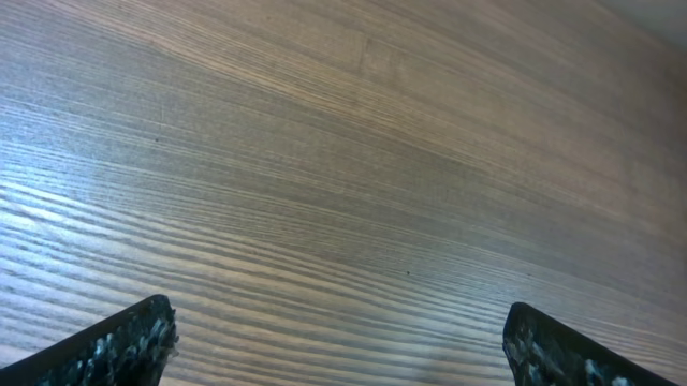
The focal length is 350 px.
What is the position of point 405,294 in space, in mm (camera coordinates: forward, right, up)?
(269, 47, -77)

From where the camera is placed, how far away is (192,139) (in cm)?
24.4

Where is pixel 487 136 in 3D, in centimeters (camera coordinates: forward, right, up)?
(35.9, 14.8, 5.9)

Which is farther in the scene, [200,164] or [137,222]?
[200,164]

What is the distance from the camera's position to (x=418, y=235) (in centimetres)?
29.0

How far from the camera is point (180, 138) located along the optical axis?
0.242 metres

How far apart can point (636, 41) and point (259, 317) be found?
0.712 meters

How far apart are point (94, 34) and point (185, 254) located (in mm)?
169

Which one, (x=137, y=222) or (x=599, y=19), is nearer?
(x=137, y=222)

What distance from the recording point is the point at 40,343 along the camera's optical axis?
0.182 m

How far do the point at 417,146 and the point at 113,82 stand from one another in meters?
0.242

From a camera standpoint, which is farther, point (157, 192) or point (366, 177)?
point (366, 177)

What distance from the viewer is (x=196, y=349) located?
0.207m

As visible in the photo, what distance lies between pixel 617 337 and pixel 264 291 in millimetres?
349

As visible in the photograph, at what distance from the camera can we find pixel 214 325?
0.702ft

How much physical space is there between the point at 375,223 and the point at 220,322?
0.132m

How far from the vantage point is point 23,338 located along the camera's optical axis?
18.0 cm

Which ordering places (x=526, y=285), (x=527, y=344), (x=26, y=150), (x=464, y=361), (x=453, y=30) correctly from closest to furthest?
(x=527, y=344)
(x=26, y=150)
(x=464, y=361)
(x=526, y=285)
(x=453, y=30)

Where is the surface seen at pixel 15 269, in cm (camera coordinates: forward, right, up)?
(18.7, -17.8, -4.1)

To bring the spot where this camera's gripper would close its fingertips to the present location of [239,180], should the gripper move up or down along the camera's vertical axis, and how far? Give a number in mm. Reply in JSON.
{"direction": "up", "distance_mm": 43}

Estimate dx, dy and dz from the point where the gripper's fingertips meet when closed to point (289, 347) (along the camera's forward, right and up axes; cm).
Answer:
(13.1, -3.5, -6.7)

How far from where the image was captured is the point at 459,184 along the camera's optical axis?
324mm

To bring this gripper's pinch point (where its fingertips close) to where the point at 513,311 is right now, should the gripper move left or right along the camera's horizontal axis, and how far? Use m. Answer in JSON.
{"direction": "right", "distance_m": 0.046}

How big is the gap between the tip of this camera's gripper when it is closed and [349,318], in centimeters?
16.2

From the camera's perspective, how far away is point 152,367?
0.085m

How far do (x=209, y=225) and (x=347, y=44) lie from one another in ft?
0.684

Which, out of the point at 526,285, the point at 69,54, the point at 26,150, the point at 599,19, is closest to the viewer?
the point at 26,150
